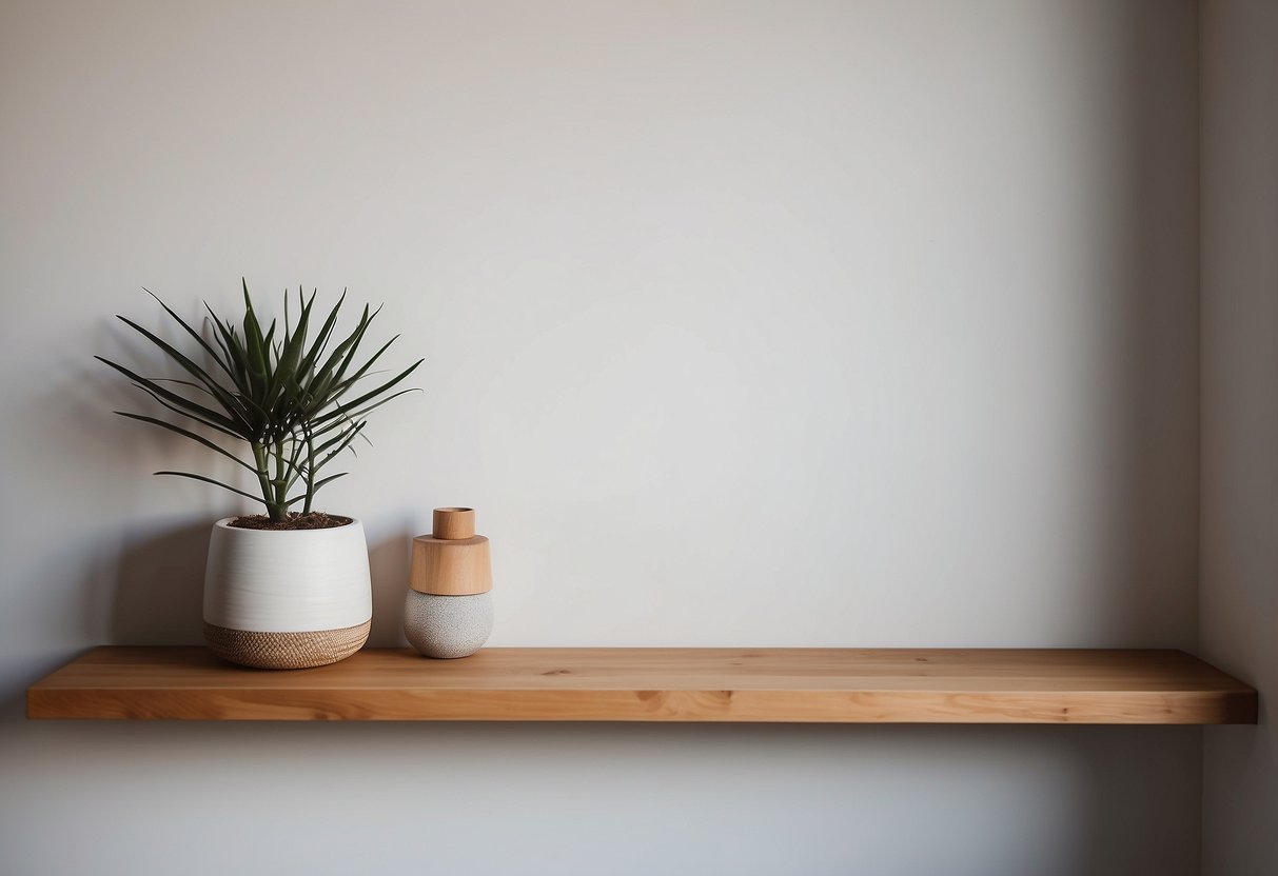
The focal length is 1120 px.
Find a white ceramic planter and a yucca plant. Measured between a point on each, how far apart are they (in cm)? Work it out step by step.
White ceramic planter: at (287, 595), depth ≈ 103.8 cm
Yucca plant: at (271, 396), depth ≈ 104.5 cm
Offset in the image plane ≈ 18.6 cm
Depth offset = 104.5 − 103.8 = 0.7 cm
Total distance = √(offset in the image plane² + depth offset²) = √(18.6² + 0.7²) = 18.6 cm
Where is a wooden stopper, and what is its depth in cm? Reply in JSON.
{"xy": [451, 557], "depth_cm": 106.8}
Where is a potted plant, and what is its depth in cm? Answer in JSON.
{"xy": [288, 461], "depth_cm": 109.2}
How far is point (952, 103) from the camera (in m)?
1.138
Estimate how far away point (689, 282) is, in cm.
114.3
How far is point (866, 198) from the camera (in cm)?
114.0
